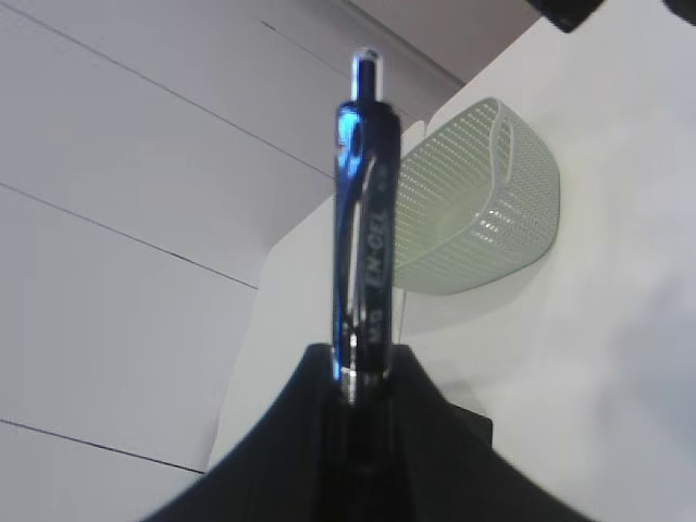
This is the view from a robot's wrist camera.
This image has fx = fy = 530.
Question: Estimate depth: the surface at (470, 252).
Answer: 46.5 cm

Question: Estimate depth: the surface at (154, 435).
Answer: 97.1 cm

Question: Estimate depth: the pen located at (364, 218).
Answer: 8.9 cm

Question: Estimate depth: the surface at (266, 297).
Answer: 110.7 cm

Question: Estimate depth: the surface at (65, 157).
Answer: 105.9 cm

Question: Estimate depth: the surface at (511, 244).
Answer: 46.0 cm

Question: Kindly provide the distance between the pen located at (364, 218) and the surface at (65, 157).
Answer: 113.1 cm

